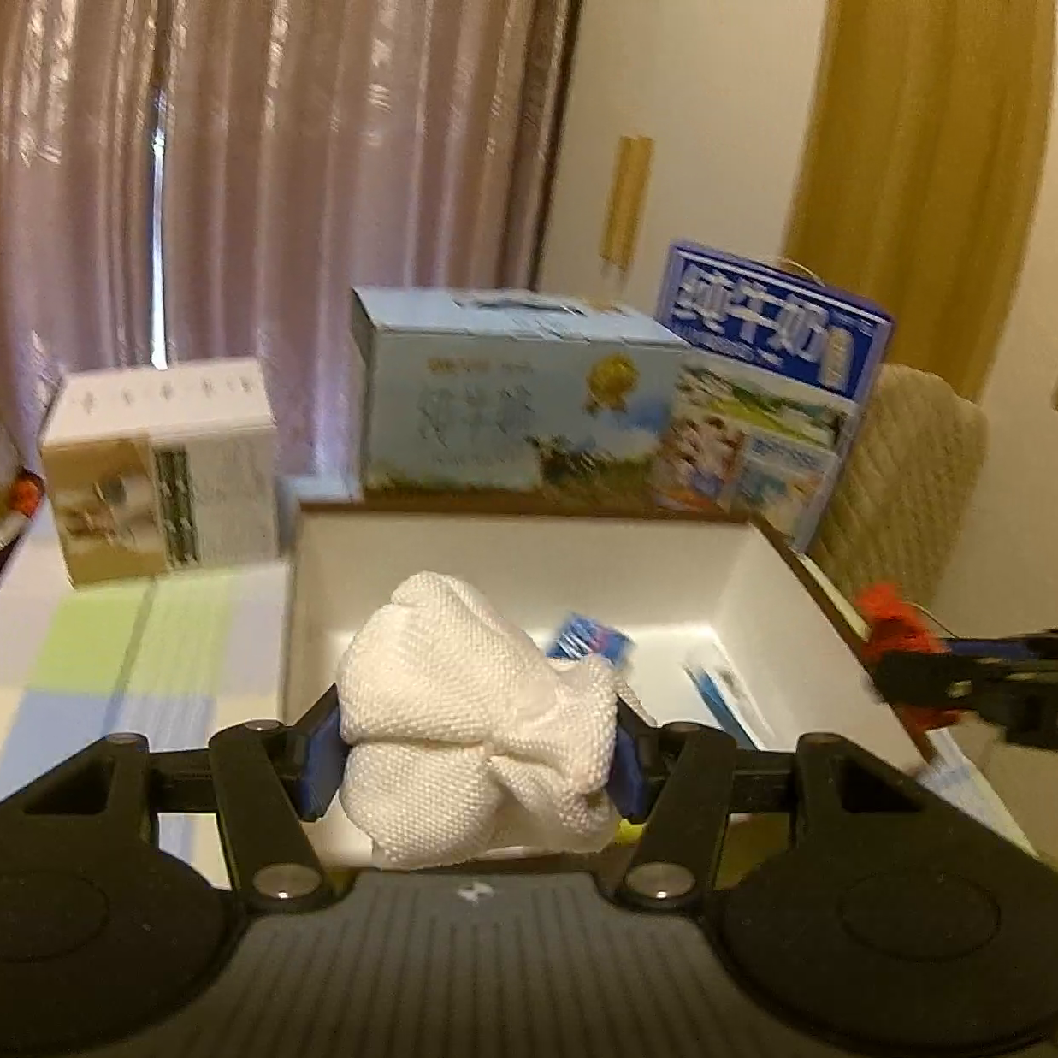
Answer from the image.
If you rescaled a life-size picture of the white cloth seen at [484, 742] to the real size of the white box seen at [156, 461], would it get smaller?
no
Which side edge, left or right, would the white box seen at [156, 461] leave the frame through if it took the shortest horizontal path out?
left
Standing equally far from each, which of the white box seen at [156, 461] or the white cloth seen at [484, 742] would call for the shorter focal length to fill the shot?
the white box
